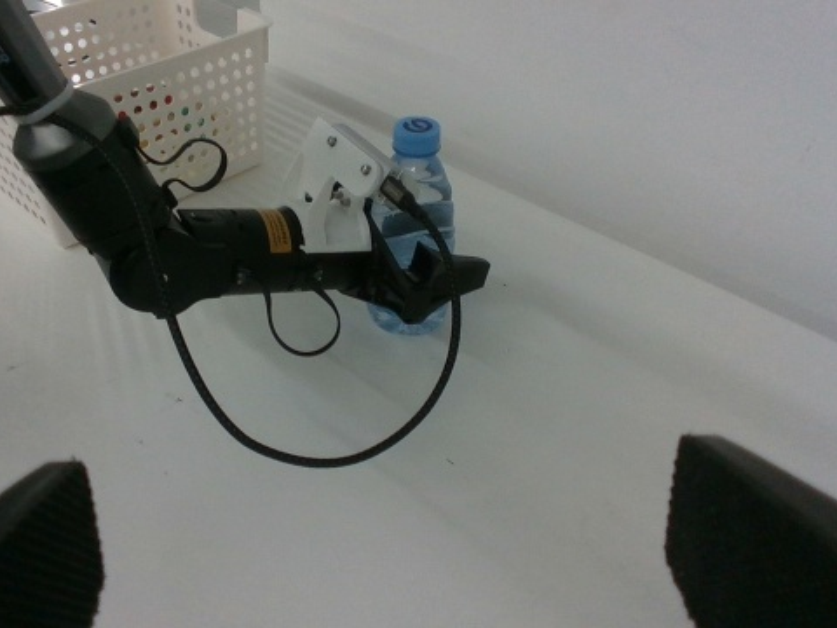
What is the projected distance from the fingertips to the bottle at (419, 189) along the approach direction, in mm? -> 430 mm
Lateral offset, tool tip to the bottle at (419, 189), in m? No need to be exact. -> right: 0.04 m
